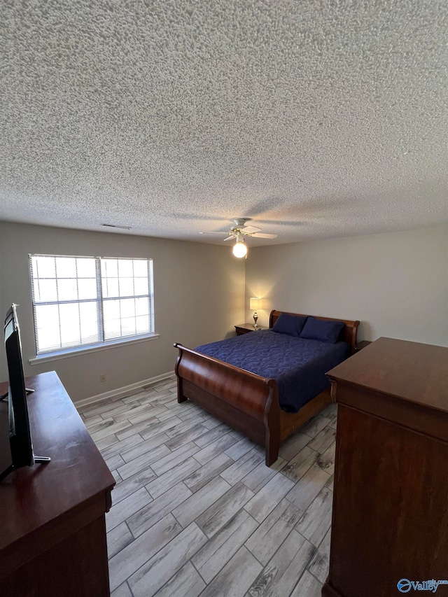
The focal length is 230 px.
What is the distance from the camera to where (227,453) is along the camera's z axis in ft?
7.53

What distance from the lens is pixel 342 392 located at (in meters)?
1.05

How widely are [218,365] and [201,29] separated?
253cm

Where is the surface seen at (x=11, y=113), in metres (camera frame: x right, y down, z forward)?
(-0.74, -0.65, 0.82)

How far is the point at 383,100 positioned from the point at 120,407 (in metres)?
3.66

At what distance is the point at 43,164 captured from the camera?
48.3 inches

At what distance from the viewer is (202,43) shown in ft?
1.92

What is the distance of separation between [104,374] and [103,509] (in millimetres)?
2732

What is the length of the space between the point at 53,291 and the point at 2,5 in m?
3.08

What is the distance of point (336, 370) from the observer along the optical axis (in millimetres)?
1104

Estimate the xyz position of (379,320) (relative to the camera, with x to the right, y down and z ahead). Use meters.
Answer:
(2.31, 0.33, 3.47)

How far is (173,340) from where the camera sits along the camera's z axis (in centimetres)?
408

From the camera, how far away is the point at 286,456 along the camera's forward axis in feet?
7.44

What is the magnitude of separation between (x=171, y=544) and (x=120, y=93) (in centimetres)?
238

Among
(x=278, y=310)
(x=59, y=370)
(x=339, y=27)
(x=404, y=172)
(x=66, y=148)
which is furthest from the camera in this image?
(x=278, y=310)

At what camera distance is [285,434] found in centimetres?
233

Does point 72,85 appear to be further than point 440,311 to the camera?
No

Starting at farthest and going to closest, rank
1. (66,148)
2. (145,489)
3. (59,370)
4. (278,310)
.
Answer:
1. (278,310)
2. (59,370)
3. (145,489)
4. (66,148)

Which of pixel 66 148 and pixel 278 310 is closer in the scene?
pixel 66 148

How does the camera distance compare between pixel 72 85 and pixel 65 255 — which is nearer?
pixel 72 85

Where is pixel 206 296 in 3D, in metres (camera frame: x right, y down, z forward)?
(-0.34, -0.04, 4.52)

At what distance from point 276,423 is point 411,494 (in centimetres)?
133

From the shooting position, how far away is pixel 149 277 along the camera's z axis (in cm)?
382
